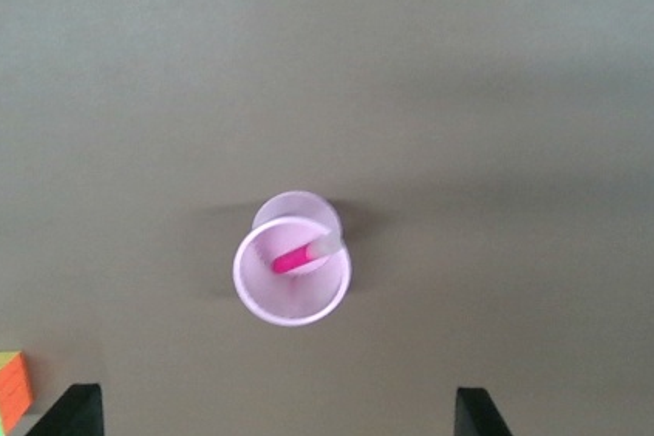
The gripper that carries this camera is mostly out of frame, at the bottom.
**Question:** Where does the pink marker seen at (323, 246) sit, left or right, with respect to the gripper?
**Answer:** Compared with the jaws, the pink marker seen at (323, 246) is off to the right.

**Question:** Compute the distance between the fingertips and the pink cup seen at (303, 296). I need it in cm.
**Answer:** The pink cup seen at (303, 296) lies roughly 35.3 centimetres from the fingertips.

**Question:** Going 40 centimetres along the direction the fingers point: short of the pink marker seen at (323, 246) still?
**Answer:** no

